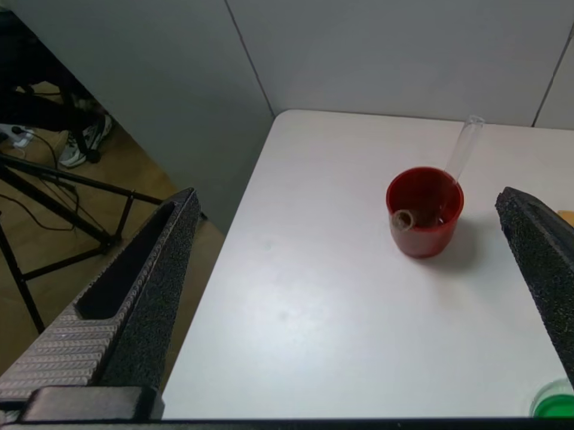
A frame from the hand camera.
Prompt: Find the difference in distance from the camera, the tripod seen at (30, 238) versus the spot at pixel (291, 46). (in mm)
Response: Looks like 1242 mm.

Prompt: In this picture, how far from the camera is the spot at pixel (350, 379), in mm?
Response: The spot at pixel (350, 379) sits about 424 mm away.

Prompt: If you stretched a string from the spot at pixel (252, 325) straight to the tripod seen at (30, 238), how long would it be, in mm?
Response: Close to 1672 mm.

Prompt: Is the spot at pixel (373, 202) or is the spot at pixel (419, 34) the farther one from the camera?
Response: It's the spot at pixel (373, 202).

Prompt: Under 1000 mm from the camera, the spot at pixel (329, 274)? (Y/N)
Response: Y

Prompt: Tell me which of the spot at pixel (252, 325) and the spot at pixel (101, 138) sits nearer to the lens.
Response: Should be the spot at pixel (252, 325).

